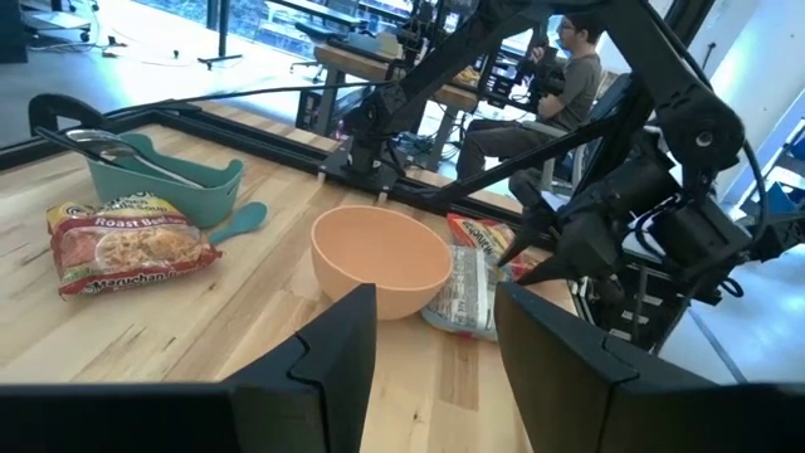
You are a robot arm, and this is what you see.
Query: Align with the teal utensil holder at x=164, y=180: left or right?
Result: left
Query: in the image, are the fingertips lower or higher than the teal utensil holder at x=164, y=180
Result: lower
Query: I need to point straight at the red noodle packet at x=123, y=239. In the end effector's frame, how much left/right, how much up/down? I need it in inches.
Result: left by 10.3, down by 2.9
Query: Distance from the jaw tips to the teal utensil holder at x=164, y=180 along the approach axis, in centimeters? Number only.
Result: 32.9
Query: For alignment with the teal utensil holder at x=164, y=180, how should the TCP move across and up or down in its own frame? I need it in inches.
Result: left by 10.6, down by 1.7
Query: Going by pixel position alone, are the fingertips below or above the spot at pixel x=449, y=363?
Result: above
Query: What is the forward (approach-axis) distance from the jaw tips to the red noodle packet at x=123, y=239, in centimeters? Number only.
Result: 23.6
